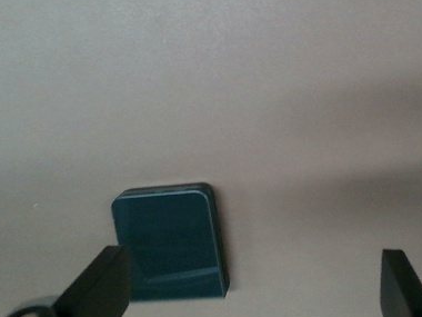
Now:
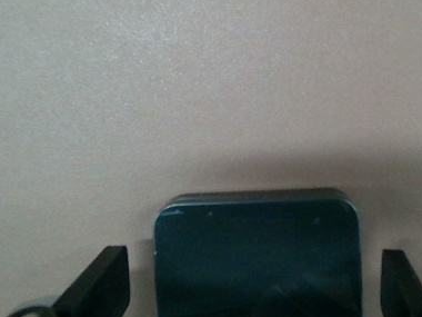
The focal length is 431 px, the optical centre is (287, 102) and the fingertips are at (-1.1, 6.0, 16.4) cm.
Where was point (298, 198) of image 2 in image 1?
[179, 192]
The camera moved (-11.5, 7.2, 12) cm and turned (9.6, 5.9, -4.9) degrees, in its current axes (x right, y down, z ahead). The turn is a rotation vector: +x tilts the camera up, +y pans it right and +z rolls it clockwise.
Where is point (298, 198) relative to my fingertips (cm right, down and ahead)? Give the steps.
Match in image 1: (179, 192)
Lens distortion: small
With the camera's turn undone = (179, 192) rotated by (-9.6, -5.9, 4.9) degrees = (112, 263)
Disparity in x = 112 - 298 = -186 px
Pixels from centre = 112 - 287 = -175 px
Depth = (focal length * move right - pixels from centre * move ahead) / disparity = (431 * (-11.5) - (-175) * 12) / (-186) = (-4956.5 - (-2100)) / (-186) = -2856.5 / (-186) = 15.4 cm
Right of the camera = (x - centre x) * depth / focal length = (298 - 287) * 15.4 / 431 = 0.4 cm
Down from the camera = (y - centre y) * depth / focal length = (198 - 102) * 15.4 / 431 = 3.4 cm
Offset = (right, down, depth) - fingertips = (0.4, 3.4, 15.4) - (-1.1, 6.0, 16.4) = (1.5, -2.6, -1.0) cm
Is that point where the fingertips would close? no
